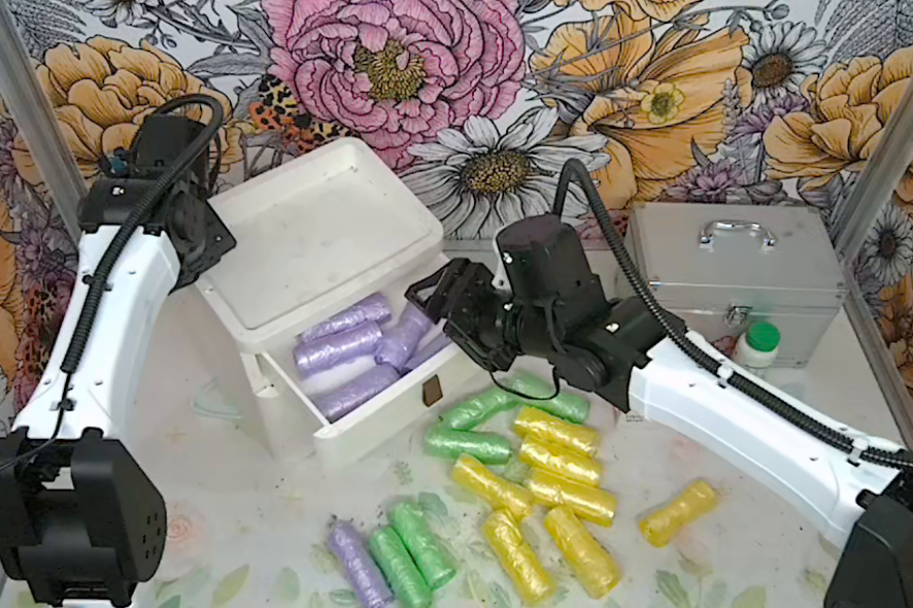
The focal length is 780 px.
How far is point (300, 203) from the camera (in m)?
0.952
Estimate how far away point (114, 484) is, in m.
0.487
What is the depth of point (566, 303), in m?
0.632
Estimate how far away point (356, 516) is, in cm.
94.5
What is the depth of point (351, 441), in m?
0.773
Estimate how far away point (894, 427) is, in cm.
103.8
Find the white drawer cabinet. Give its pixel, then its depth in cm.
(293, 228), 93.3 cm
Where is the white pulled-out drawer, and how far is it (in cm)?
(270, 366), 81.6 cm
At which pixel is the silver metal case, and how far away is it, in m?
(703, 260), 1.014 m
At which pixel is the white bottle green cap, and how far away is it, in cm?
(757, 347), 100.0 cm
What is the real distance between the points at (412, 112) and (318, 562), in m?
0.609
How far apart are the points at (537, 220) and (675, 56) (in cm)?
49.9
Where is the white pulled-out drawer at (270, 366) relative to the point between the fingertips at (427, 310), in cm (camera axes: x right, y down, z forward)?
-16.3, 5.8, -1.1
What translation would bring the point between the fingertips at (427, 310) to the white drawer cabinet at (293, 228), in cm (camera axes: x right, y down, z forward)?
-16.1, -9.9, 10.6
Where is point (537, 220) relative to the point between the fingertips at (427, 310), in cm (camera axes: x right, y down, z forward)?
9.6, -7.5, -16.5
